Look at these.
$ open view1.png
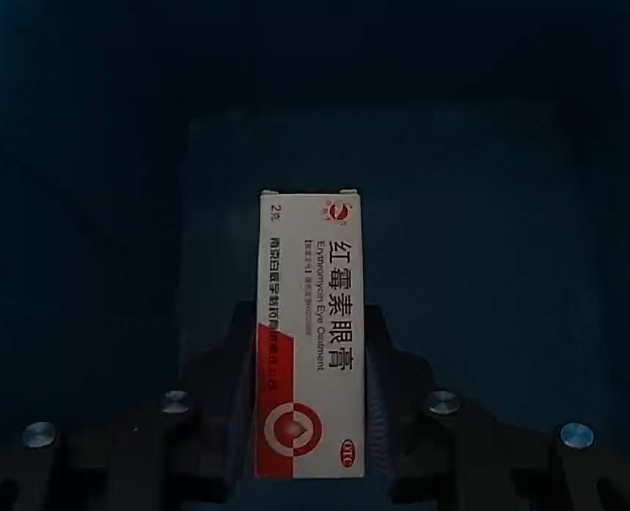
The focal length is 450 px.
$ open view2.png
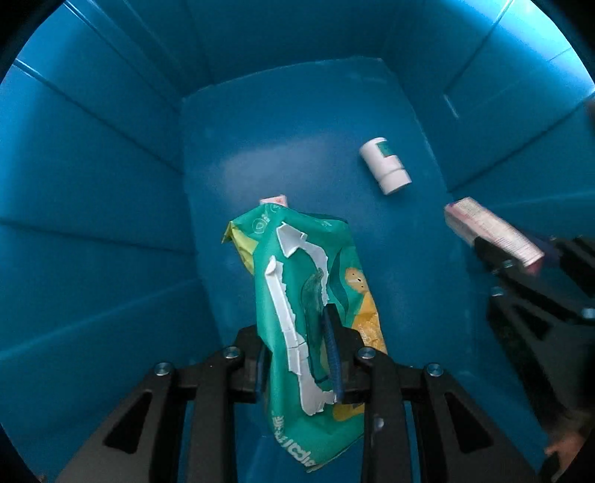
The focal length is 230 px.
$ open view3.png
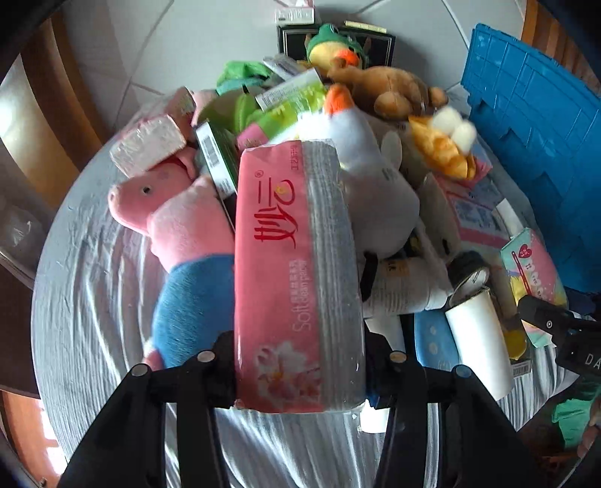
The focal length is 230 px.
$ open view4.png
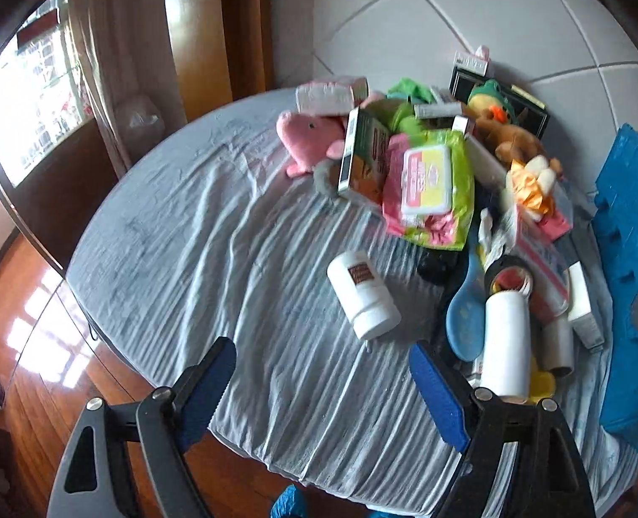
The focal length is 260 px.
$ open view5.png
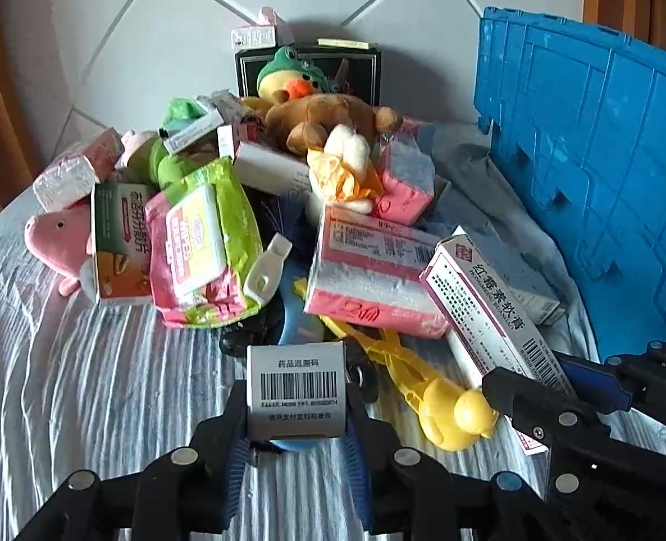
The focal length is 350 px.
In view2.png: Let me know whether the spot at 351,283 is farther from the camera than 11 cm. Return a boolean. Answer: true
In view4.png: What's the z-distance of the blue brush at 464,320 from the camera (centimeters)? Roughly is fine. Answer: ~19 cm
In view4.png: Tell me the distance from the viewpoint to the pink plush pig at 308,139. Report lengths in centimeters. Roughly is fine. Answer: ~33 cm
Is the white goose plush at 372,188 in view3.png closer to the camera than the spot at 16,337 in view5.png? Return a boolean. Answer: true
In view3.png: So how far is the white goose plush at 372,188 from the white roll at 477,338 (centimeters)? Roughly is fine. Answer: ~15 cm
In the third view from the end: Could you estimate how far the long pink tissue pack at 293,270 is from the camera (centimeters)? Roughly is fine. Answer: ~8 cm
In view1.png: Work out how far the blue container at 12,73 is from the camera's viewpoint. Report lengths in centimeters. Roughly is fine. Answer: ~15 cm
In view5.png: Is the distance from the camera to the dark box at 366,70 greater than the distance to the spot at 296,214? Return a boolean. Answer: true
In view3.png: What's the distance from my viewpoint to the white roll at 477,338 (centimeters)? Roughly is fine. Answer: ~14 cm
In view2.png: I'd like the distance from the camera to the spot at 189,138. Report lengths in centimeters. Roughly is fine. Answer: ~24 cm
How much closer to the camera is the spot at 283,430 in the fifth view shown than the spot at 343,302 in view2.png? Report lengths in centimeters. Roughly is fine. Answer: 5 cm
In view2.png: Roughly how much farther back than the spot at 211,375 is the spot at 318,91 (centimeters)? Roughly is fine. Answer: ~17 cm
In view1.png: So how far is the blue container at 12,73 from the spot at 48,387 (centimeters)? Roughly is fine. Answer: ~14 cm
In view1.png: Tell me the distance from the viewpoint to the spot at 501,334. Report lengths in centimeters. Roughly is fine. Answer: ~29 cm
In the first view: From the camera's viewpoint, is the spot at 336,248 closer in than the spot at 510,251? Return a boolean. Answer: true
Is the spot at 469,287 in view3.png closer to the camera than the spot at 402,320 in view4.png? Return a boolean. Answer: true
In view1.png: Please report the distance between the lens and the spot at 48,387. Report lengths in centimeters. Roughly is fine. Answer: ~17 cm
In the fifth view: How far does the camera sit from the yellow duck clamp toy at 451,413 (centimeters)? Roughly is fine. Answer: ~21 cm
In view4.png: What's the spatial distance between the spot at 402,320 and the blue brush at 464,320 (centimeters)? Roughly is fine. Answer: ~6 cm
